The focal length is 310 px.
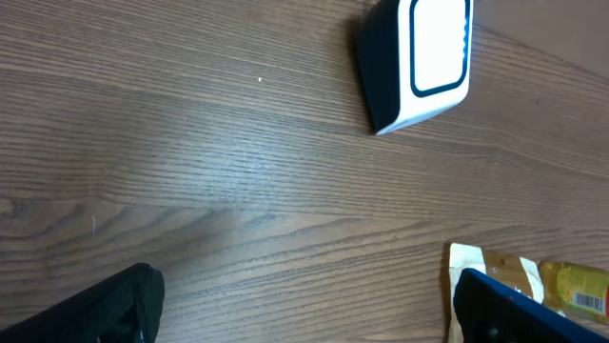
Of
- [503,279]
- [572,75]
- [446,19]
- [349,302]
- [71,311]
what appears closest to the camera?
[71,311]

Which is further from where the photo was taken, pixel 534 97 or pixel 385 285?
pixel 534 97

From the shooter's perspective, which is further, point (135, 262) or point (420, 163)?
point (420, 163)

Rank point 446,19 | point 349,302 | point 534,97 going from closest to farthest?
1. point 446,19
2. point 349,302
3. point 534,97

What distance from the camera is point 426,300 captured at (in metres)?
0.350

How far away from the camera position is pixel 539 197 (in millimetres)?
441

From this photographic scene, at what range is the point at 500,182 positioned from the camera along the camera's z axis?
40.7 centimetres

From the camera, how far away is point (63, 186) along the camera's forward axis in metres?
0.219

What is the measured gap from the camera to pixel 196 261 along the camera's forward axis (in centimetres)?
25.3

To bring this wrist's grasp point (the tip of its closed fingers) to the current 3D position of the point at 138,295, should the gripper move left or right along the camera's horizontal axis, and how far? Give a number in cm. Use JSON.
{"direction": "left", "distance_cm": 4.6}

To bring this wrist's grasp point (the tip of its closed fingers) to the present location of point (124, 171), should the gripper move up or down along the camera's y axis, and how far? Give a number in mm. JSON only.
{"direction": "up", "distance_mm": 35}

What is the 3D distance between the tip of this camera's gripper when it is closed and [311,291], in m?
0.213

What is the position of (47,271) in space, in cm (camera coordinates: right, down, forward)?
(-18.1, 6.9, 21.4)

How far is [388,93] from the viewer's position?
0.915ft

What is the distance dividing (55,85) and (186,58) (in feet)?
0.307

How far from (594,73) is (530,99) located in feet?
0.607

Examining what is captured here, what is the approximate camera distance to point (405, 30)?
0.247m

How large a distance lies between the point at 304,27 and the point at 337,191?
165mm

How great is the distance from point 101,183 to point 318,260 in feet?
0.636

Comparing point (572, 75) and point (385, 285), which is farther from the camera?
point (572, 75)

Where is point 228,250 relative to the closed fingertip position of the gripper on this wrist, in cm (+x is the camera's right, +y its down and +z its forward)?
(-6.4, 3.3, 16.9)

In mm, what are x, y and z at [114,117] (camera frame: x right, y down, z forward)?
(-145, -42, 234)

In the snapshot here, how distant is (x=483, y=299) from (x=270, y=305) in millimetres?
228

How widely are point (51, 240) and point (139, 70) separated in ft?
0.456

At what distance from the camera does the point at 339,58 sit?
31.5 cm

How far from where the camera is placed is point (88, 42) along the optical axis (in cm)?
22.9

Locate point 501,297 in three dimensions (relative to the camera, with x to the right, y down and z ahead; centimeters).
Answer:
(4.8, 3.0, 7.4)
